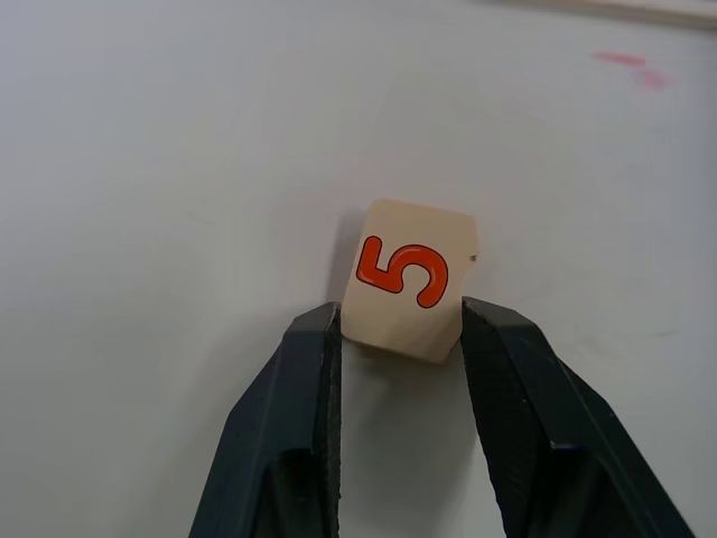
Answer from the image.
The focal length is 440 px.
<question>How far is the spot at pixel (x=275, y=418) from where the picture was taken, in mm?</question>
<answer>It's 62 mm away.</answer>
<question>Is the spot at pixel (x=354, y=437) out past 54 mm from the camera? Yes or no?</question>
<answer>Yes</answer>
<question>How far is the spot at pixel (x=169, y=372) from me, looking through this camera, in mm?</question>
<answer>Looks like 99 mm.</answer>
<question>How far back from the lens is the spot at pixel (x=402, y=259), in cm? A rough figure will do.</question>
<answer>That's 10 cm.</answer>
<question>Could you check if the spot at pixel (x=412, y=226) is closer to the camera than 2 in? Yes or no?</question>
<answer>No</answer>
